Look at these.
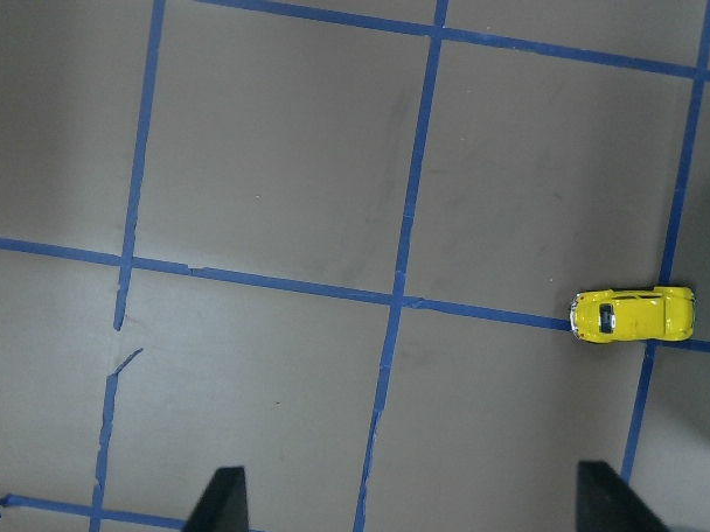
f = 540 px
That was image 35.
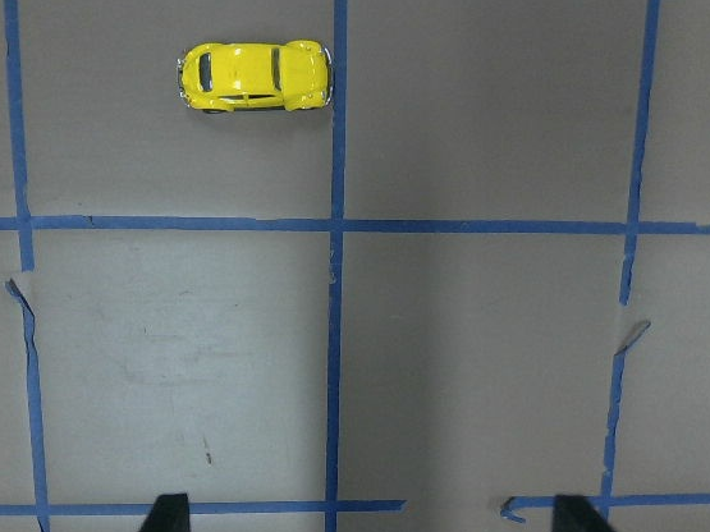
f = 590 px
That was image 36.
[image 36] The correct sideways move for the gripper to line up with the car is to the left.
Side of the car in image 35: right.
